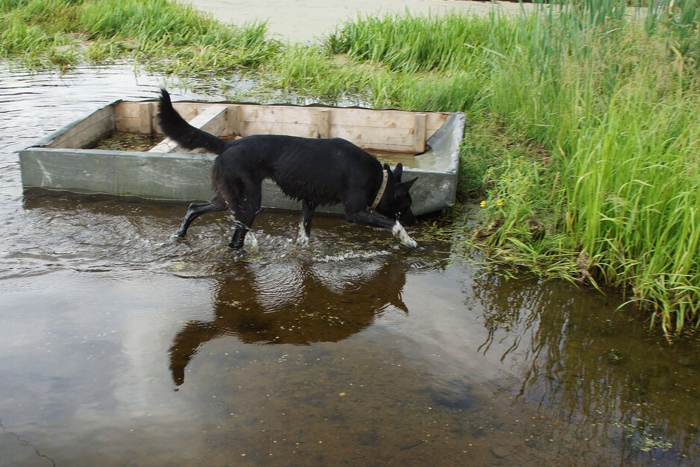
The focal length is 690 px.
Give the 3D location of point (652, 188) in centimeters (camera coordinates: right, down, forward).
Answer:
(215, -32, 503)

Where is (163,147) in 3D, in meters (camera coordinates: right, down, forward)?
(-1.87, -0.86, 6.84)

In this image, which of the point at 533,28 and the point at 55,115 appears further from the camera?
the point at 55,115

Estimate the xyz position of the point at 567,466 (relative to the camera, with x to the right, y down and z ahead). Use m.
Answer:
(1.07, 1.15, 3.44)

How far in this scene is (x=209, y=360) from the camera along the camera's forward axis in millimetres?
4257

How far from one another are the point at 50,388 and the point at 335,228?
307 cm

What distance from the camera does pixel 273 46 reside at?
41.2 ft

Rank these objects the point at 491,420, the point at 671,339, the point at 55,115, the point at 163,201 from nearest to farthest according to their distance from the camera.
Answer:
the point at 491,420 → the point at 671,339 → the point at 163,201 → the point at 55,115

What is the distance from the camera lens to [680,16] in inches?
231

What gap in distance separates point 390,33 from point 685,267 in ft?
26.6

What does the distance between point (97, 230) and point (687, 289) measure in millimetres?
4640

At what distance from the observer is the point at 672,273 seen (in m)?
4.89

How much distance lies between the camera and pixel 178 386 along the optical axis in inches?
156

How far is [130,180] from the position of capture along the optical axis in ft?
21.3

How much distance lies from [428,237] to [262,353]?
7.63ft

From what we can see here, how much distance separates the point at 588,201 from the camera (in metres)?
5.31

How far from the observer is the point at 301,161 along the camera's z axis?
18.3 ft

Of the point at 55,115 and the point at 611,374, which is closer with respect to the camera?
the point at 611,374

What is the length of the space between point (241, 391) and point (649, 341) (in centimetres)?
269

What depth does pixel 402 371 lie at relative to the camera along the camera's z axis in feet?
13.8

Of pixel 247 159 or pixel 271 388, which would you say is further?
pixel 247 159

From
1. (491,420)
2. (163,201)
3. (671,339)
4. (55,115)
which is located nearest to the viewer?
(491,420)

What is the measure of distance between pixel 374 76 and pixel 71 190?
5368 millimetres
